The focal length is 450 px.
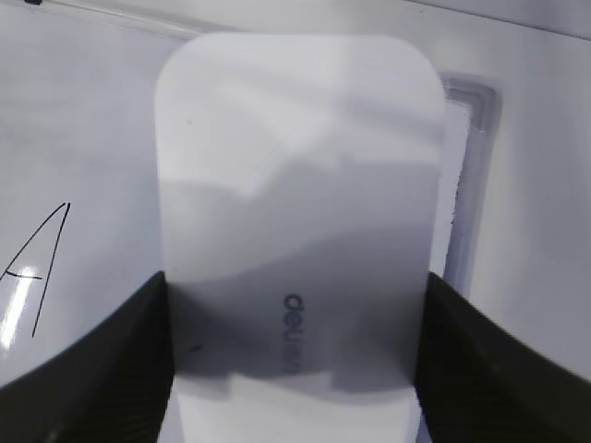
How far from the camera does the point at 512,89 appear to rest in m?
0.423

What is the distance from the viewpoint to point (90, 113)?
42.2 cm

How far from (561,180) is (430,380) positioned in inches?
14.84

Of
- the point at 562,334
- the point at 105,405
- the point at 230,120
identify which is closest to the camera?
the point at 105,405

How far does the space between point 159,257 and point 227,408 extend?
300mm

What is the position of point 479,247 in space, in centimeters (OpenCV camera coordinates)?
(16.1, 3.8, 40.1)

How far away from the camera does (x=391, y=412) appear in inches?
4.57

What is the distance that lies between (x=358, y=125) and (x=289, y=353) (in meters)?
0.057

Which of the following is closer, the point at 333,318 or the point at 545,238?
the point at 333,318

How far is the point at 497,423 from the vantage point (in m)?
0.071

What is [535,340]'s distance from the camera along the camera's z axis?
0.389 m

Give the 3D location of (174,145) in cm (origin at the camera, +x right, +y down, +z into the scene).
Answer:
(-2.6, -1.3, 9.6)

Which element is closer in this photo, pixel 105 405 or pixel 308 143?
pixel 105 405

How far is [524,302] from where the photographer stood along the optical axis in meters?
0.394

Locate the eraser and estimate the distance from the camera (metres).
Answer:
(295, 185), 0.098 metres

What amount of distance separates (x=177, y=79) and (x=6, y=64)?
0.437 metres

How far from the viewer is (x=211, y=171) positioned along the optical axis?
97 mm

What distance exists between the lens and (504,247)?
1.318 feet
